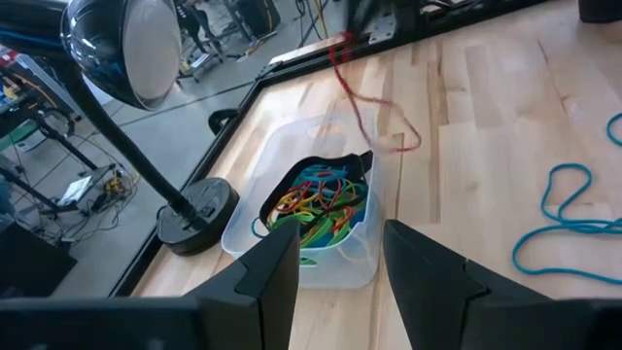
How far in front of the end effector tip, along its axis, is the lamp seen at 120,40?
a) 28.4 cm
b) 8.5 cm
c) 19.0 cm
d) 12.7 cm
c) 19.0 cm
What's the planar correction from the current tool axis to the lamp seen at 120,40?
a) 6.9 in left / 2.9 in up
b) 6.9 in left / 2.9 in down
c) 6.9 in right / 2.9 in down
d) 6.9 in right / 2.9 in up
a) 6.9 in left / 2.9 in up
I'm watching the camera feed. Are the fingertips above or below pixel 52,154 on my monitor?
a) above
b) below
b) below
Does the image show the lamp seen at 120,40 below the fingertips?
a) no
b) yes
a) no
